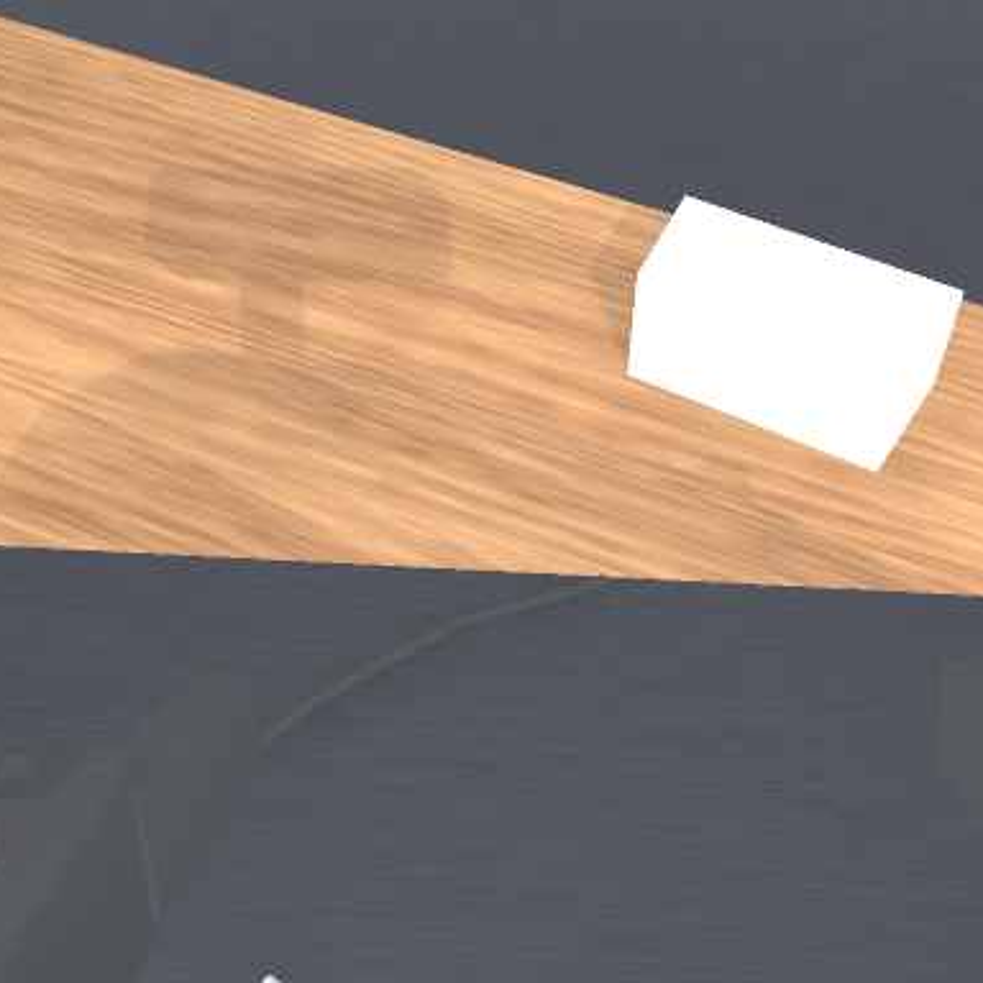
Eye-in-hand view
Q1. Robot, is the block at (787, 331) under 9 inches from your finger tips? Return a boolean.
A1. true

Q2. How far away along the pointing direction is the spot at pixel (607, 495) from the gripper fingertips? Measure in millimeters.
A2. 142 millimeters

